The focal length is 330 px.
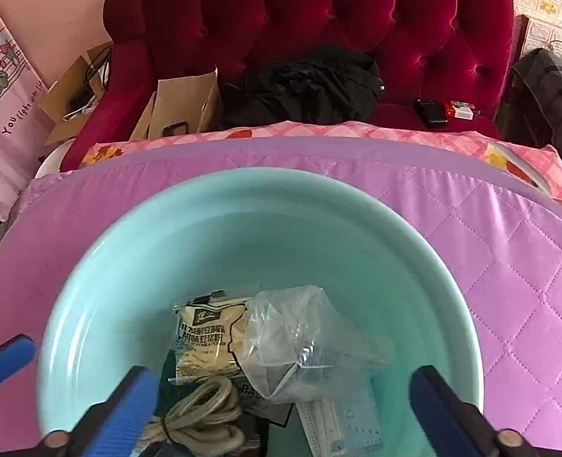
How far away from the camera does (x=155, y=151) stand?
1.269 ft

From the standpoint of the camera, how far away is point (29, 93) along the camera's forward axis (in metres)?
1.074

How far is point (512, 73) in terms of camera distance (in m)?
0.912

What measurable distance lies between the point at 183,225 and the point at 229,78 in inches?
32.75

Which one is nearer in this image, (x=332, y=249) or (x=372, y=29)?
(x=332, y=249)

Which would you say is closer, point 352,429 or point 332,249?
point 352,429

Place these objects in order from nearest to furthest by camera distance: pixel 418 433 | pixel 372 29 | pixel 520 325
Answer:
pixel 418 433
pixel 520 325
pixel 372 29

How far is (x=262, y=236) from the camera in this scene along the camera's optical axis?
0.773ft

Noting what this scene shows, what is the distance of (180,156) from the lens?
0.374 m

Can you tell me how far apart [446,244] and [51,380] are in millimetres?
330

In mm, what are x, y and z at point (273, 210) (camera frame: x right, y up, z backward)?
(-5, 12, -222)

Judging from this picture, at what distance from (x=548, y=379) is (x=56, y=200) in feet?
1.902

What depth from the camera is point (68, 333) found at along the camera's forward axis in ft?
0.618

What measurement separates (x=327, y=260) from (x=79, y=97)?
1232 millimetres

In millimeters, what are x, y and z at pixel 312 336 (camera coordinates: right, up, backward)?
(16, -55, -163)

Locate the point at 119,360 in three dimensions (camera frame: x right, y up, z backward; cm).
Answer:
(-12.9, -10.0, -22.2)

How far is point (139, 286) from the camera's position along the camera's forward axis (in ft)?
0.767

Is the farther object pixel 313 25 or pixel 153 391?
pixel 313 25

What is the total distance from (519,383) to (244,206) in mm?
254

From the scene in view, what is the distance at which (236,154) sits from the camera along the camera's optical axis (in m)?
0.359

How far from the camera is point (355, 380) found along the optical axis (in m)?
0.194

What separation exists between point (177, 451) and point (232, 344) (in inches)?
4.03

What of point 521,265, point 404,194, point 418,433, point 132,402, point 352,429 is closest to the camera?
point 132,402
